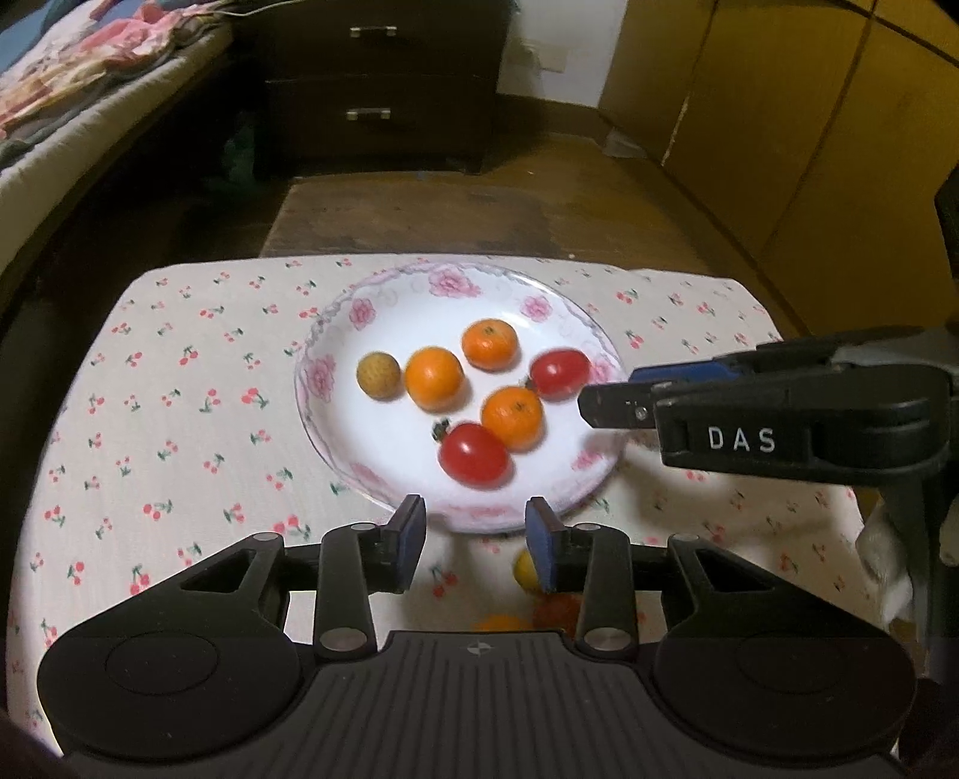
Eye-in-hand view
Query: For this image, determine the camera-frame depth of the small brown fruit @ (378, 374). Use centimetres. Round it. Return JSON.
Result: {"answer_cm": 24}
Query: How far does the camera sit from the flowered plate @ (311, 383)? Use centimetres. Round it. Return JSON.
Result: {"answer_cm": 23}
